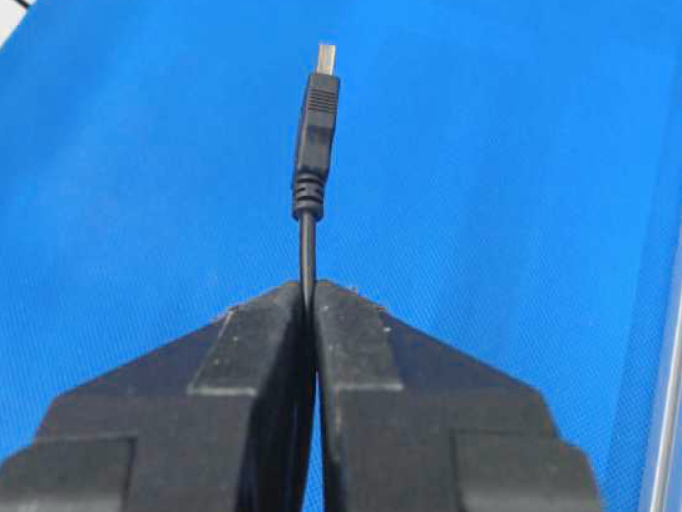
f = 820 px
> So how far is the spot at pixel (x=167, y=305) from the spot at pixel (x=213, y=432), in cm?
17
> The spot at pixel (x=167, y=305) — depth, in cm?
25
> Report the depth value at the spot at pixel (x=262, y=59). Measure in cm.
30
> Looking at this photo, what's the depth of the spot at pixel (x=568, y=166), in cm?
29
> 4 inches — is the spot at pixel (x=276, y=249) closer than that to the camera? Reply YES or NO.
NO
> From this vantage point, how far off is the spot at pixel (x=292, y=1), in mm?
315
